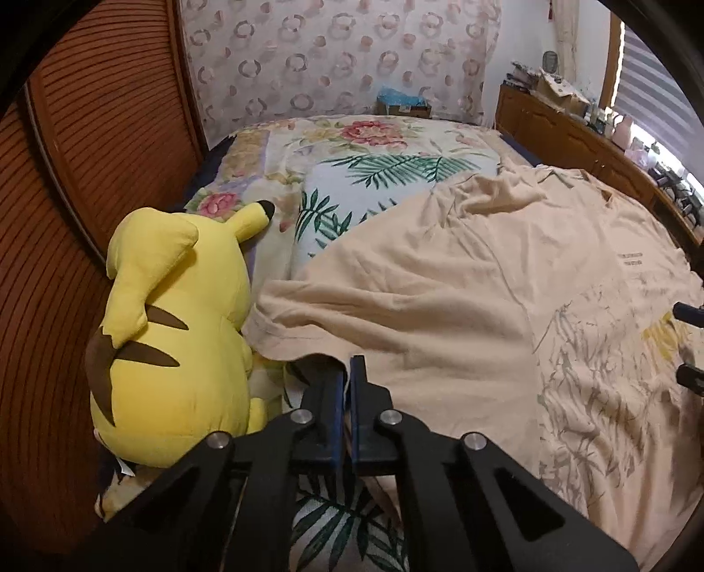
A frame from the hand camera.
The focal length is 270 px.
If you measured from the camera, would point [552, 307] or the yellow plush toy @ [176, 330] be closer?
Should be point [552, 307].

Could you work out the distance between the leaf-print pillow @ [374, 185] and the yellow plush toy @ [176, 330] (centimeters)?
Somewhere around 25.3 cm.

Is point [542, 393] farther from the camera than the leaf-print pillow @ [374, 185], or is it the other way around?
The leaf-print pillow @ [374, 185] is farther.

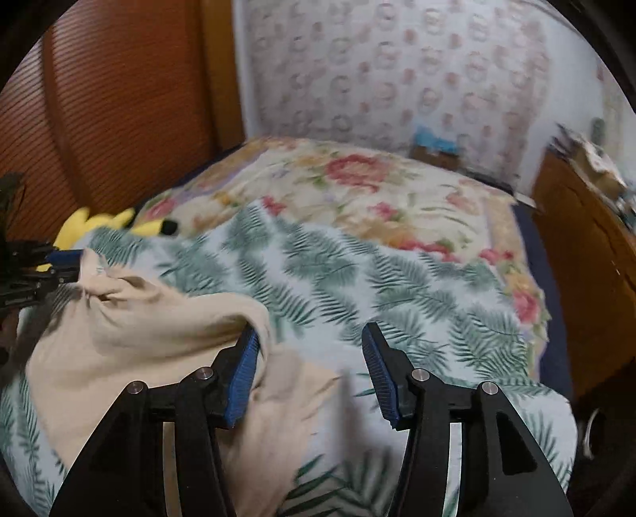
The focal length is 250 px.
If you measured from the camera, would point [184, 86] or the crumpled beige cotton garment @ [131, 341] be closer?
Should be the crumpled beige cotton garment @ [131, 341].

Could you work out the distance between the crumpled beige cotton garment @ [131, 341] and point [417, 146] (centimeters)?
Somewhere around 163.8 cm.

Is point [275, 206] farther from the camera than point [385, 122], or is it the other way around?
Point [385, 122] is farther.

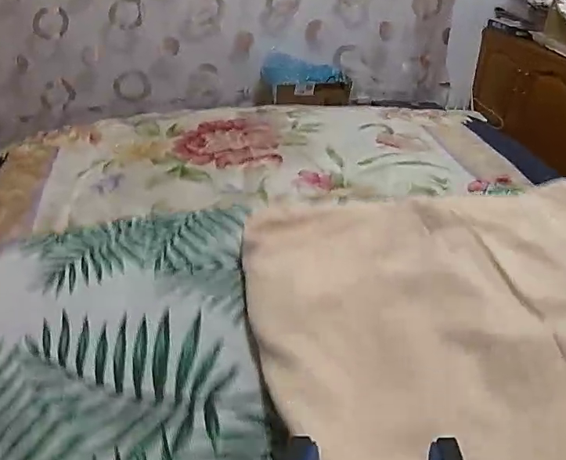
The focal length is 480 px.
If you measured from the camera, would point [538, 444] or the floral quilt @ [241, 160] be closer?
Should be point [538, 444].

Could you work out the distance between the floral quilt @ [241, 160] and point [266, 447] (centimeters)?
Somewhere around 93.7 cm.

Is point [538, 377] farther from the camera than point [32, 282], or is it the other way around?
Point [32, 282] is farther.

